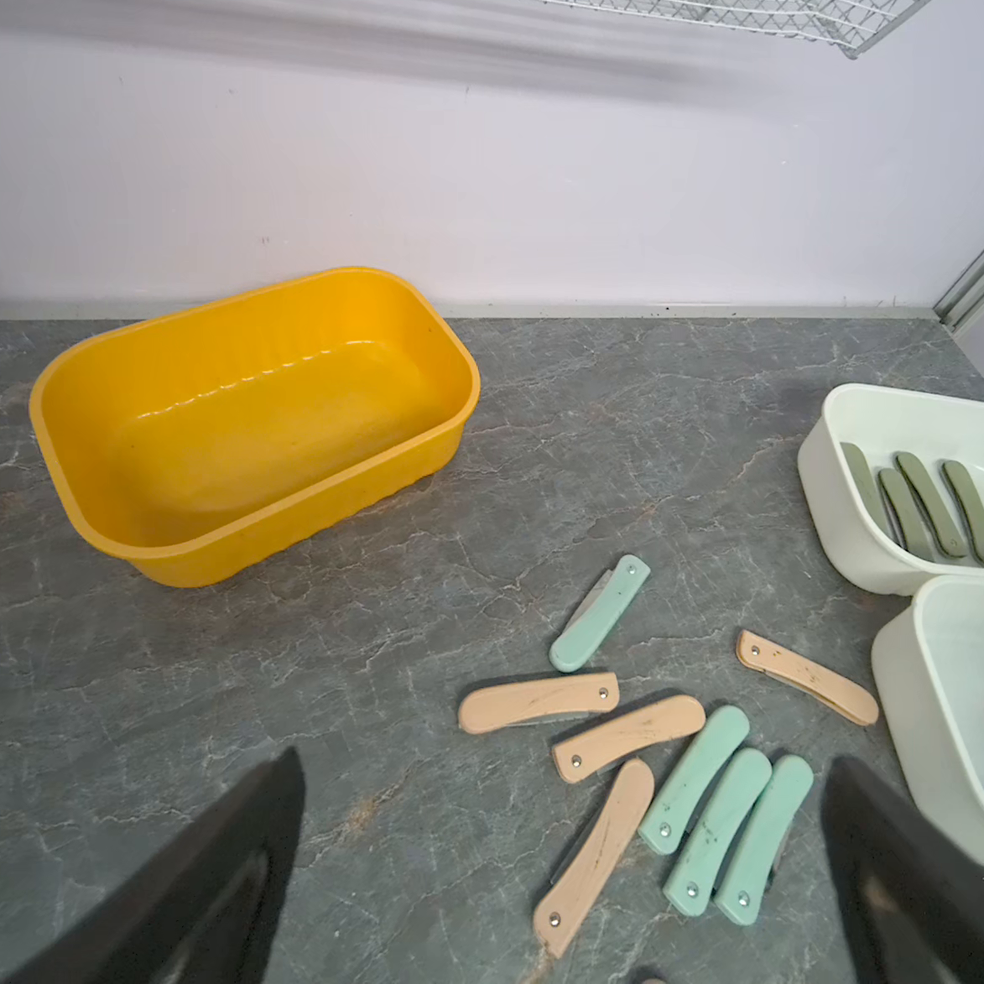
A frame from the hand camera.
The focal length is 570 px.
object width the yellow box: 16.9cm
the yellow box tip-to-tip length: 25.0cm
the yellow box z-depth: 40.9cm
